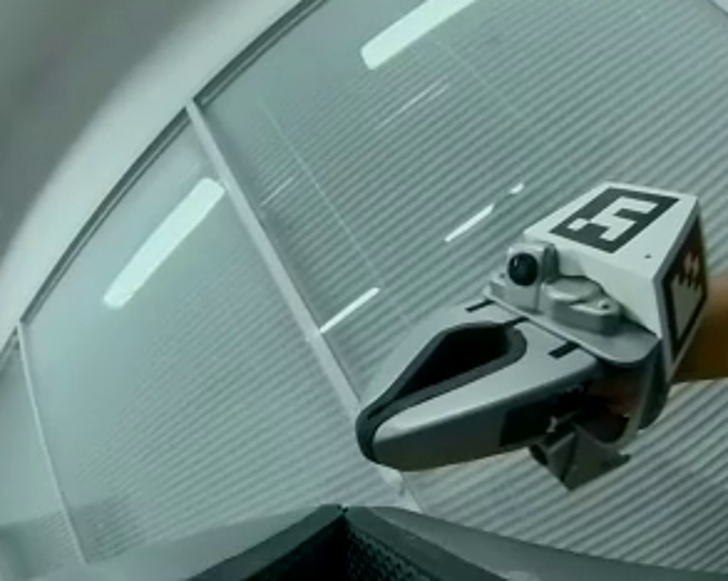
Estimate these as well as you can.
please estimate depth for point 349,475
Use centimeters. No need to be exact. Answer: About 74 cm.
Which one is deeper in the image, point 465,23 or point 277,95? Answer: Point 277,95.
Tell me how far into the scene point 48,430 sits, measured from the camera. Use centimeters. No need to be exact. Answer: About 110 cm.
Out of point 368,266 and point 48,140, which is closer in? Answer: Point 368,266.
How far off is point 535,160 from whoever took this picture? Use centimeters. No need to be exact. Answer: About 75 cm.
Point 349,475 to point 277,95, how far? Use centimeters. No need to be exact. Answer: About 102 cm.
